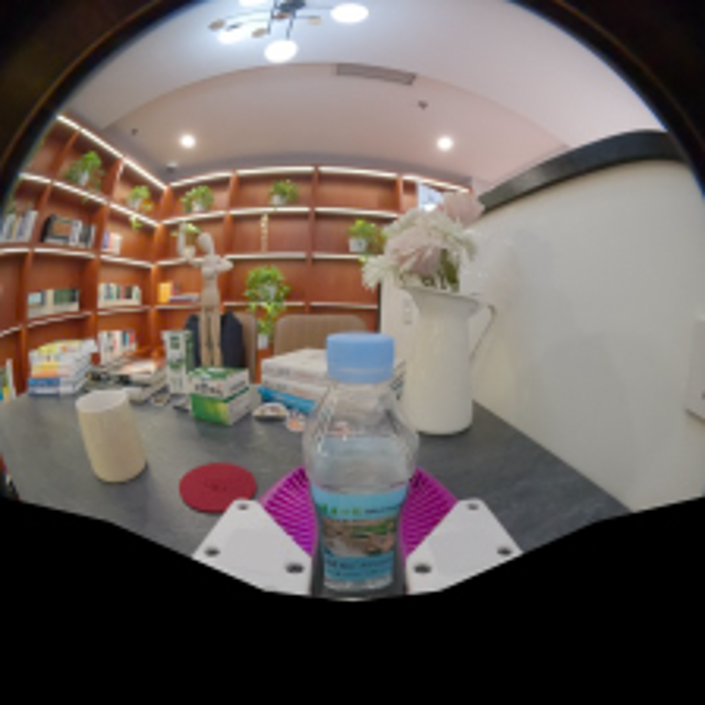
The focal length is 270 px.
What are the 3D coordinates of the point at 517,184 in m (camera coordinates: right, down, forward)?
(0.270, -0.276, 0.327)

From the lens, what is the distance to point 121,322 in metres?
1.793

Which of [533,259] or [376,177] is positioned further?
[376,177]

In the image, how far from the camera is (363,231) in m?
2.150

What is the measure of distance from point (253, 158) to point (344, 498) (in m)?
2.811

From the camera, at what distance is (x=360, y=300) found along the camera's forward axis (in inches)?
97.86

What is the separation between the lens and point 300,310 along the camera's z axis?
95.29 inches

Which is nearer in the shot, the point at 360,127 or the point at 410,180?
the point at 360,127

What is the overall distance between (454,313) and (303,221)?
2310 mm

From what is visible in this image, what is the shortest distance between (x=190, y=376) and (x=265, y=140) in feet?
7.717

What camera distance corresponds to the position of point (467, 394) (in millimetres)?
382

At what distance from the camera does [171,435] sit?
32.3 cm

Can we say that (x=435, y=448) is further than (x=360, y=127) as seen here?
No

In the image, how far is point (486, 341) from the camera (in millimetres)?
490

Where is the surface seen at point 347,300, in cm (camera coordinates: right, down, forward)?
(-5.9, -45.8, 247.0)

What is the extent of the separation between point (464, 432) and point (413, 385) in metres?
0.109

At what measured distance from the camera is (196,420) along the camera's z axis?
0.388 meters

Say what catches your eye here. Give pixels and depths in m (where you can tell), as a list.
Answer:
- grey table [536,473]: 0.251 m
- pale cup [114,435]
- red round coaster [218,489]: 0.229 m
- clear plastic water bottle [363,467]
